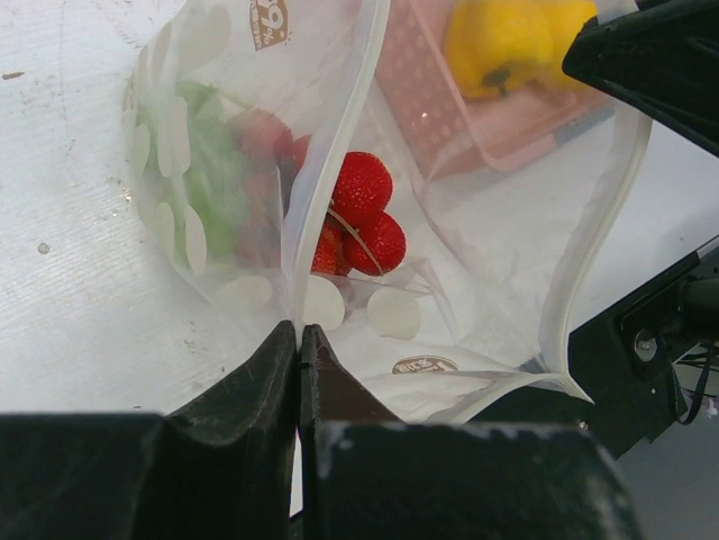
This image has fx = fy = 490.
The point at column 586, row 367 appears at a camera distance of 45.9 centimeters.
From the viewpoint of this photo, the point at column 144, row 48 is 31.3 centimeters away.
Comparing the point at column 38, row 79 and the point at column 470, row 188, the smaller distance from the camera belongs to the point at column 38, row 79.
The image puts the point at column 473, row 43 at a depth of 37.1 centimeters.
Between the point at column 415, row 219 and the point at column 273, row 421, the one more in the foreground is the point at column 273, row 421.
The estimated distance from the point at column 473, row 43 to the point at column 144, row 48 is 23.6 centimeters.
